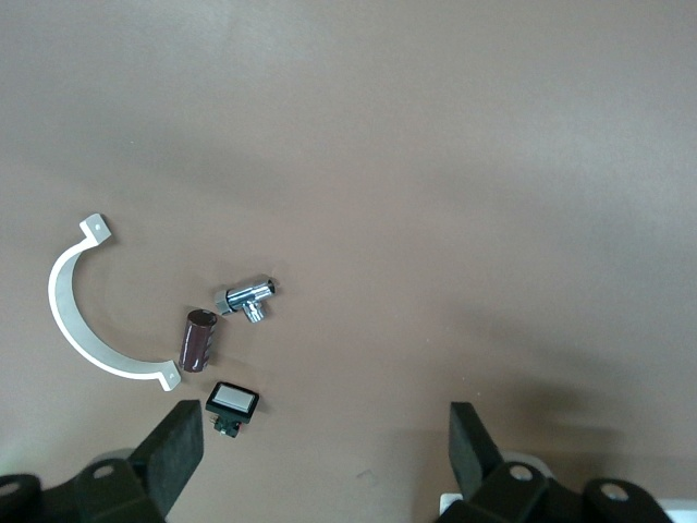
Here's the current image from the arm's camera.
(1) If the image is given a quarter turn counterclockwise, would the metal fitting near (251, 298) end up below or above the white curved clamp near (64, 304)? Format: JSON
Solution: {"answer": "above"}
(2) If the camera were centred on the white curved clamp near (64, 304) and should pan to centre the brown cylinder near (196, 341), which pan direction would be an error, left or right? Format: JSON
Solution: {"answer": "left"}
